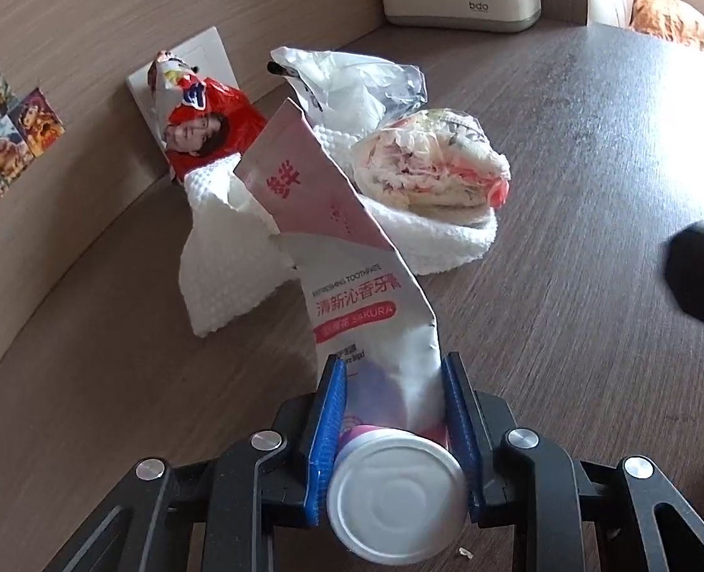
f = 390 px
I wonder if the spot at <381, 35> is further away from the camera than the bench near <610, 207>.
Yes.
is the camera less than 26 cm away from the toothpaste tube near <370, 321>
Yes.
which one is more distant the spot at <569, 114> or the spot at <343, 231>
spot at <569, 114>
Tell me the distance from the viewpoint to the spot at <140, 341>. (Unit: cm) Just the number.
17.2
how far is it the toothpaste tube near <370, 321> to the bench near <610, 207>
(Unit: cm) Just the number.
13.0
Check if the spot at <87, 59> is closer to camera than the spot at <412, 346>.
No.
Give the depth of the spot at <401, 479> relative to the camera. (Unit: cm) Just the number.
7.3
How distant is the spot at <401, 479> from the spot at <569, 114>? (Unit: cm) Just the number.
23.9
